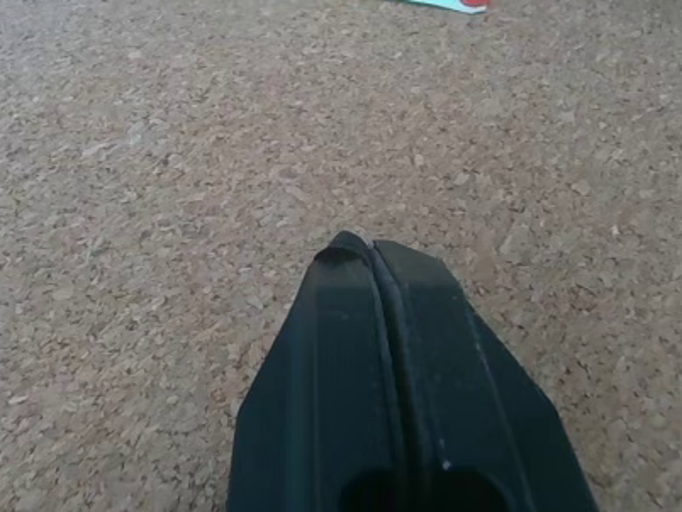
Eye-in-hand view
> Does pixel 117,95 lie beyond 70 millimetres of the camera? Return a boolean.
True
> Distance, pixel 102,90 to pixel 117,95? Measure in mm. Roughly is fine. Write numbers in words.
Four millimetres
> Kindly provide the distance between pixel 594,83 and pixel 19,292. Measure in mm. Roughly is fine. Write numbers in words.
One hundred twenty-six millimetres
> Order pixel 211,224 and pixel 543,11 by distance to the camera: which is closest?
Pixel 211,224
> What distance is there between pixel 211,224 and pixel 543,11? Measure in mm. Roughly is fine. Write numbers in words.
One hundred seven millimetres
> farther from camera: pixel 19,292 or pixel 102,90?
Pixel 102,90
